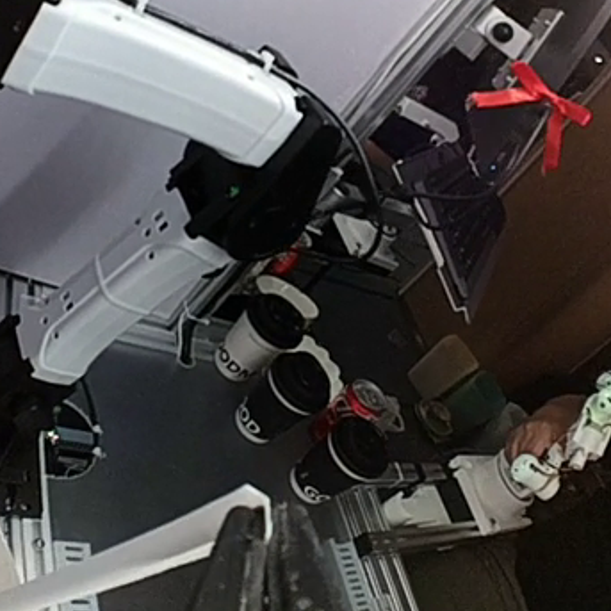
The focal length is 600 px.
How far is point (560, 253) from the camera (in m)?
2.485
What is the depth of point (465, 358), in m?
2.577
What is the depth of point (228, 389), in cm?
80.6
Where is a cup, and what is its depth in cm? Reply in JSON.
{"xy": [293, 391], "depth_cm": 71.8}
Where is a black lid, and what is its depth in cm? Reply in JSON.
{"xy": [276, 321], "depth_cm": 79.4}
